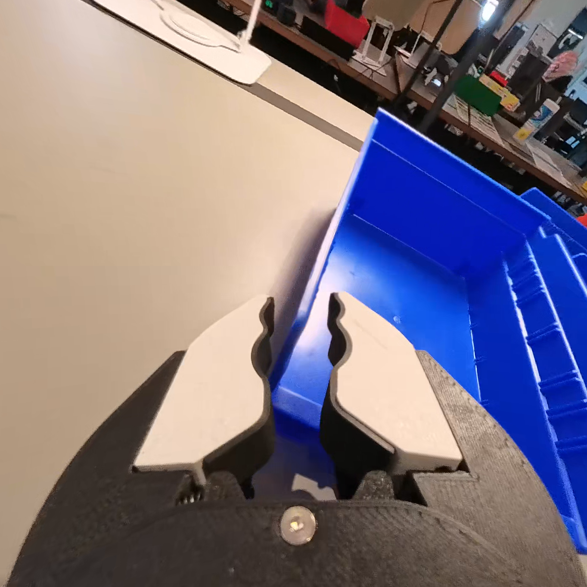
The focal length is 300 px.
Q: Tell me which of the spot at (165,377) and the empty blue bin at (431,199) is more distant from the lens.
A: the empty blue bin at (431,199)
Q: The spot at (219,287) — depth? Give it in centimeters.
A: 23.2 cm
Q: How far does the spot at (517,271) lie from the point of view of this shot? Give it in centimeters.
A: 30.8 cm
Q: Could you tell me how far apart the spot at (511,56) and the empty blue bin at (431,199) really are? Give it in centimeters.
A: 405.4 cm
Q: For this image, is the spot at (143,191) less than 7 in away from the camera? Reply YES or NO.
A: NO
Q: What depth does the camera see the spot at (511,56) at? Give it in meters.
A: 3.087 m
